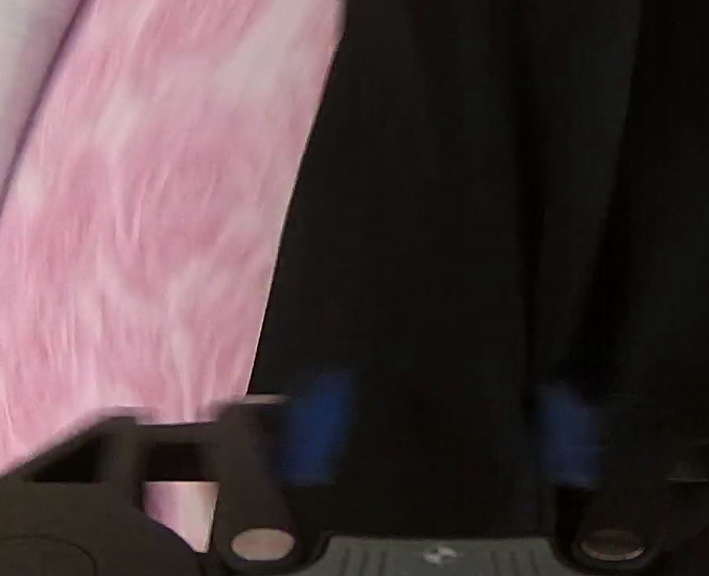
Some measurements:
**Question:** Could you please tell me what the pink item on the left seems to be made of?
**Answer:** It seems to be made of soft fabric with a mottled pattern.

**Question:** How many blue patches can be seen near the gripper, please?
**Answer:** There are two blue patches.

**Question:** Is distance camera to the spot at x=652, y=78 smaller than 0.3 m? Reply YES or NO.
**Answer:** YES

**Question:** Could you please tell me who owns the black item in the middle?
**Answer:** Sorry, the photo can't tell me that.

